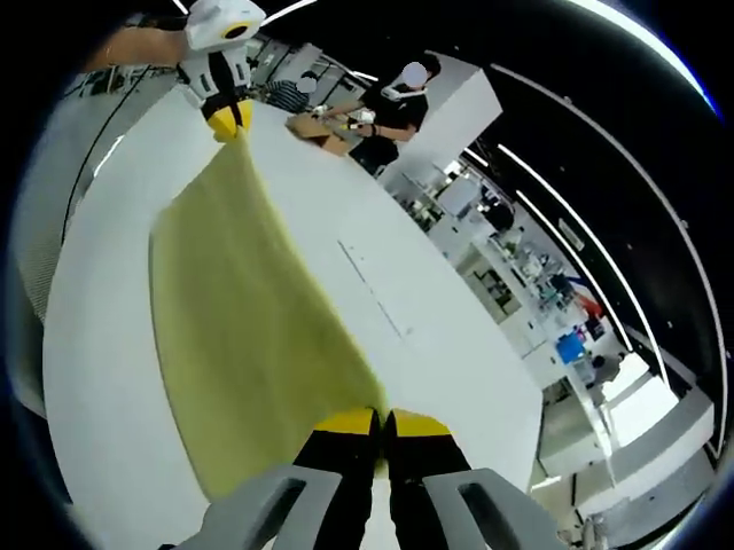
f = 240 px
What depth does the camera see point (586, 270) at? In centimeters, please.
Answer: 464.0
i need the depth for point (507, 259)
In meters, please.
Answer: 4.565
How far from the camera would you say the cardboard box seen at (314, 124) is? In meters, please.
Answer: 1.000
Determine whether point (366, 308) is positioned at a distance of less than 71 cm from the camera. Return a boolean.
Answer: true
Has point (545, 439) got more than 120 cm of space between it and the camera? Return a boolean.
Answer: true
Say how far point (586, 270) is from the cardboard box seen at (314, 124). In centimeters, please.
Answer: 682.9
